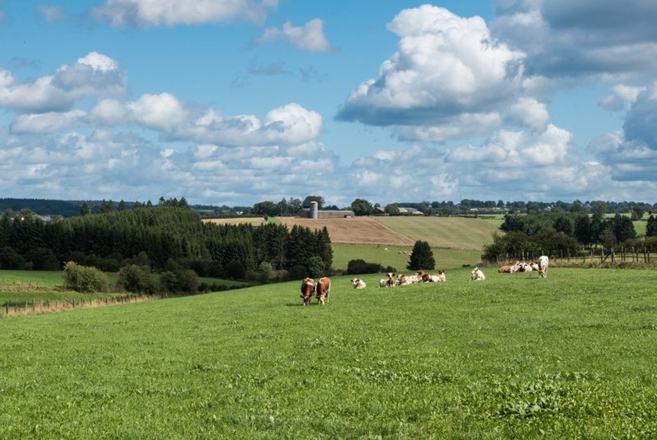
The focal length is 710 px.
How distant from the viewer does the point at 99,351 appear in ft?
81.5

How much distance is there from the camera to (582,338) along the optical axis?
68.1ft

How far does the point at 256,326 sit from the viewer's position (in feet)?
95.5

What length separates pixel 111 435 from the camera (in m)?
13.6

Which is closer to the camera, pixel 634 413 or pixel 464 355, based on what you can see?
pixel 634 413

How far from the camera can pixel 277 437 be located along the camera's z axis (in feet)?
41.7

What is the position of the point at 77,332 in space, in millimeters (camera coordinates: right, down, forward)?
(-11188, 5001, 31797)

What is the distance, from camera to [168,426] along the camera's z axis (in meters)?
14.0

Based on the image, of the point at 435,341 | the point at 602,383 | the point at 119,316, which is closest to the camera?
the point at 602,383

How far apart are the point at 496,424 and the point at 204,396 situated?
7048mm

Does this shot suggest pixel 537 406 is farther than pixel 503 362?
No

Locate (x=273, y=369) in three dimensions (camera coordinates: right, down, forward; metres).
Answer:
(-1.46, 3.98, 18.98)

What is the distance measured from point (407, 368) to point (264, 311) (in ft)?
60.1

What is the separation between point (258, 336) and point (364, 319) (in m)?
5.05

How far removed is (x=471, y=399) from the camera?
14.1 m

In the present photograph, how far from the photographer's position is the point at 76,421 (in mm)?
14688

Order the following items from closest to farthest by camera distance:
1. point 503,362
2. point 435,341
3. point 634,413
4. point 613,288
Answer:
point 634,413 → point 503,362 → point 435,341 → point 613,288

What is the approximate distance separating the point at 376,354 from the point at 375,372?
2.68m

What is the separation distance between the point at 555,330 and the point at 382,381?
8.56m

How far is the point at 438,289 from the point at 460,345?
19044 mm

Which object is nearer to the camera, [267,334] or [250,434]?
[250,434]

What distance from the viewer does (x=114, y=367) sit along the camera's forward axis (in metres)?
21.1

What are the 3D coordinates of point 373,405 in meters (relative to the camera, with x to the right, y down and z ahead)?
(0.89, 3.71, 14.27)
